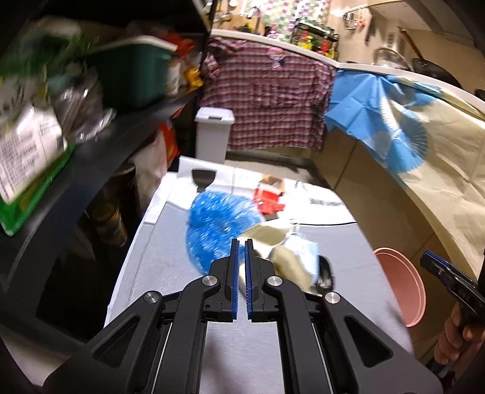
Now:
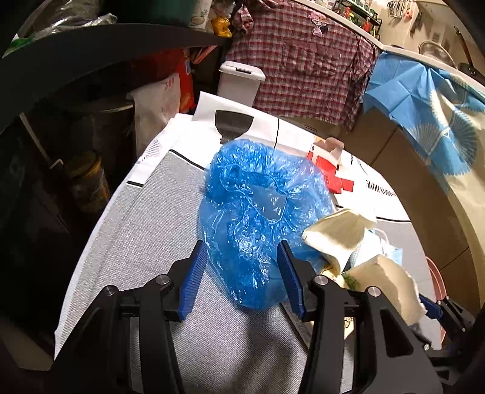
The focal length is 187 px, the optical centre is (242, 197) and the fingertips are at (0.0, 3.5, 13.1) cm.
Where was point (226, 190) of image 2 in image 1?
[200, 222]
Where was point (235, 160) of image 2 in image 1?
[203, 205]
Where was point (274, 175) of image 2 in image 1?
[226, 210]
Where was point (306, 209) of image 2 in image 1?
[244, 227]
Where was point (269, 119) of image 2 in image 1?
[227, 170]
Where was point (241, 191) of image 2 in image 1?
[207, 221]
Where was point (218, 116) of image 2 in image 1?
[193, 174]
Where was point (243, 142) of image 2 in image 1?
[207, 192]
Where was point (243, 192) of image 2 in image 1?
[209, 221]
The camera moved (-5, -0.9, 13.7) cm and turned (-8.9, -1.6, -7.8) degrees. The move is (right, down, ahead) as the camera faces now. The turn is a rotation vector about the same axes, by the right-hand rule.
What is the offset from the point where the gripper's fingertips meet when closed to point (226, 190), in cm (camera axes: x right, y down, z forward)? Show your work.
In image 1: (200, 222)
Lens distortion: too large to triangulate
Depth by eye ≈ 15.6 cm
Right of the camera = (x − centre x) × depth ÷ focal length = (226 − 242) × 15.6 ÷ 187 = -1.3 cm
Down from the camera = (y − centre y) × depth ÷ focal length = (190 − 197) × 15.6 ÷ 187 = -0.6 cm
From the fingertips = (right, down, depth) − fingertips = (-1.3, -0.6, 15.6) − (0.0, 3.5, 13.1) = (-1.3, -4.1, 2.5) cm
Between the fingers? no
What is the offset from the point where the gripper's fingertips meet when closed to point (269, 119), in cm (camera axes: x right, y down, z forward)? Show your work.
In image 1: (227, 170)
Lens distortion: too large to triangulate
Depth by eye ≈ 26.2 cm
Right of the camera ≈ 4.1 cm
Down from the camera ≈ -11.7 cm
From the fingertips = (right, down, depth) − fingertips = (4.1, -11.7, 26.2) − (0.0, 3.5, 13.1) = (4.1, -15.2, 13.1) cm
Between the fingers? no
